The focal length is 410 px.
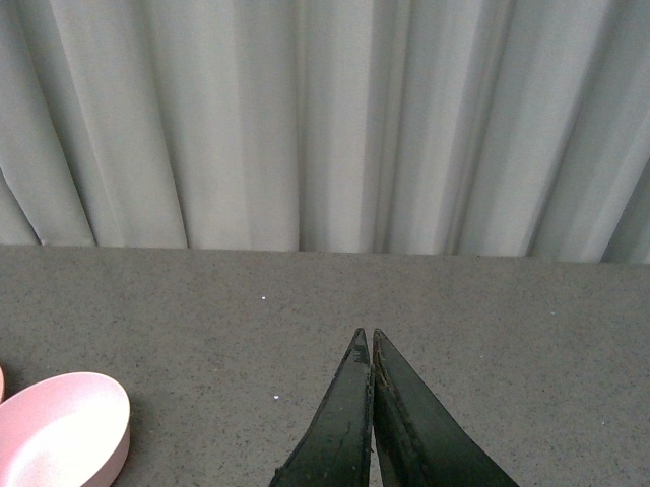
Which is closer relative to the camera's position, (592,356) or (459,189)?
(592,356)

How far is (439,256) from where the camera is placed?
0.634m

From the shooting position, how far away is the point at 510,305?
1.751 feet

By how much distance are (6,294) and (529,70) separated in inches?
29.42

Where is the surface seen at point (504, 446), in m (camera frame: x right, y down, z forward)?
(0.163, 0.182, 0.366)

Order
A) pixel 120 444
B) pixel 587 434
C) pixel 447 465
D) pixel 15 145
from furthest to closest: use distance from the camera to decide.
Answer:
1. pixel 15 145
2. pixel 587 434
3. pixel 120 444
4. pixel 447 465

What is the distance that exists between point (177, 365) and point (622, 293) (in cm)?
59.3

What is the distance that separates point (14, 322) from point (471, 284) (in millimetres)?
595

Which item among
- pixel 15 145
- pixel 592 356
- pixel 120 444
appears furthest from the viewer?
pixel 15 145

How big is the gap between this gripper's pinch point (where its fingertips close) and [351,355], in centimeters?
1.3

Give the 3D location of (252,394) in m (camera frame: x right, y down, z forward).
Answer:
(-0.074, 0.148, 0.408)

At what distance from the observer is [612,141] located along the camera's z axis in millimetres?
556

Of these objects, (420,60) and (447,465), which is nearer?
(447,465)

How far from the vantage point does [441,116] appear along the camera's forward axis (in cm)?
53.8

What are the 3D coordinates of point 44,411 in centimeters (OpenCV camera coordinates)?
(-25.1, 14.5, 35.7)

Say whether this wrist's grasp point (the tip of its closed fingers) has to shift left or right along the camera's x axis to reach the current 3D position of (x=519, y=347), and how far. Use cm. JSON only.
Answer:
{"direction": "right", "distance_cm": 21.9}

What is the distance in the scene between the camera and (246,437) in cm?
36.8

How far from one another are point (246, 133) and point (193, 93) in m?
0.080

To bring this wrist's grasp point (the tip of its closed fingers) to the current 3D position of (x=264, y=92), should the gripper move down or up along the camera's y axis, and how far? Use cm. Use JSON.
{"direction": "up", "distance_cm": 21.6}

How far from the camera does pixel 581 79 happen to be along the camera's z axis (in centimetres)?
49.9

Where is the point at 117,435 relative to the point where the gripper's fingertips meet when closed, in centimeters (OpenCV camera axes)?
(-19.0, 14.2, 25.0)

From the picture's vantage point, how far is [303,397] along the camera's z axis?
405 millimetres

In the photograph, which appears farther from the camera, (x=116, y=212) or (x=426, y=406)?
(x=116, y=212)

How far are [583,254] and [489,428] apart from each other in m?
0.408

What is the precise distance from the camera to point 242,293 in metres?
0.541

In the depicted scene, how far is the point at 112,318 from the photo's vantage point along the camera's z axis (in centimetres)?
49.8

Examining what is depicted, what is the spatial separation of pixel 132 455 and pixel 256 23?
458mm
